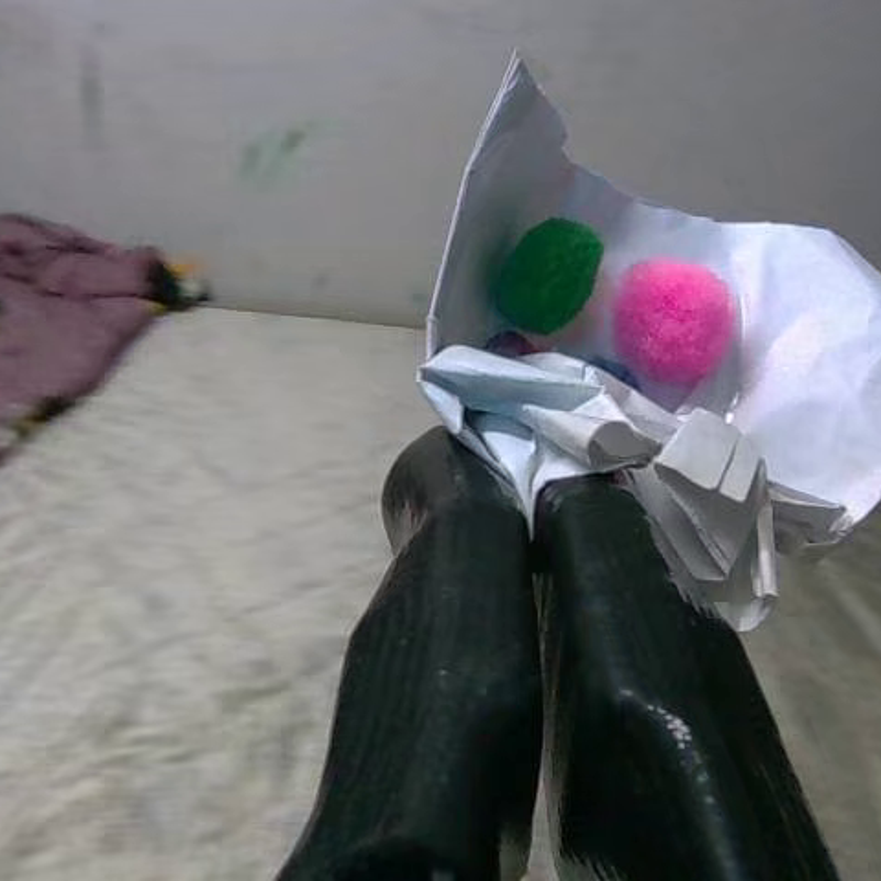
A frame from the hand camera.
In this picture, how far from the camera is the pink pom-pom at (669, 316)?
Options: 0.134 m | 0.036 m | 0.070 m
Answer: 0.134 m
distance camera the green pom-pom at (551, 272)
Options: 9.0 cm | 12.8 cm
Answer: 12.8 cm
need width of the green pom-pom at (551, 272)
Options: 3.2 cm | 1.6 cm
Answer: 1.6 cm
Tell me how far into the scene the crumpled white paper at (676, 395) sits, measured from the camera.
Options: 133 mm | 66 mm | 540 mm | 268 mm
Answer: 133 mm
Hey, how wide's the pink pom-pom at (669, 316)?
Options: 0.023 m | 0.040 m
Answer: 0.023 m
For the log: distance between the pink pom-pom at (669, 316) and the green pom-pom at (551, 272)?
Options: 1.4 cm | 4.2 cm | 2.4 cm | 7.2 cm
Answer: 2.4 cm
